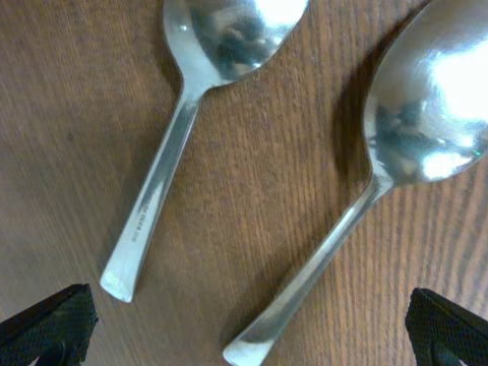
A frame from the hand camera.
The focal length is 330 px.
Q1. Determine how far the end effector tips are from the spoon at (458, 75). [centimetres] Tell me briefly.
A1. That's about 8.8 cm.

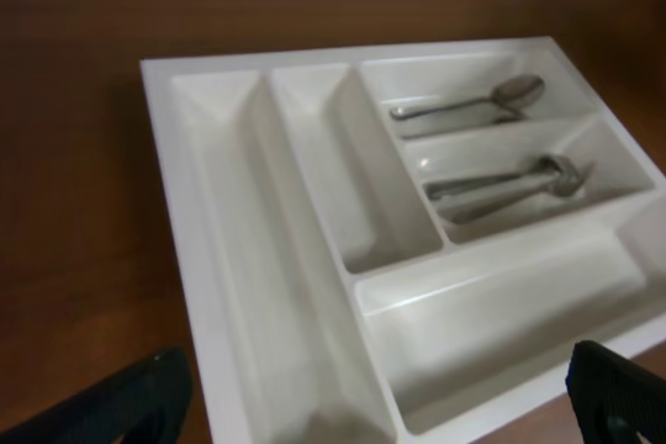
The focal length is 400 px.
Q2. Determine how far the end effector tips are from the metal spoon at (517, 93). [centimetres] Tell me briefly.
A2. That's about 43.0 cm.

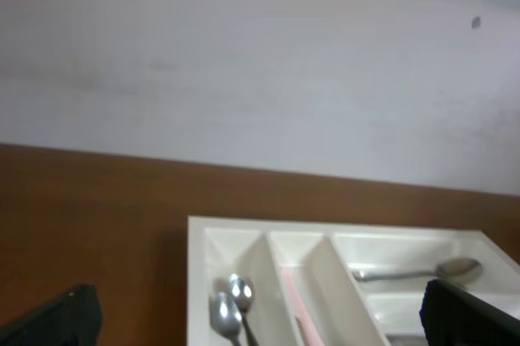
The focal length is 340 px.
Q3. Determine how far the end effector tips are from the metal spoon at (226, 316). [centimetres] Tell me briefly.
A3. That's about 25.7 cm.

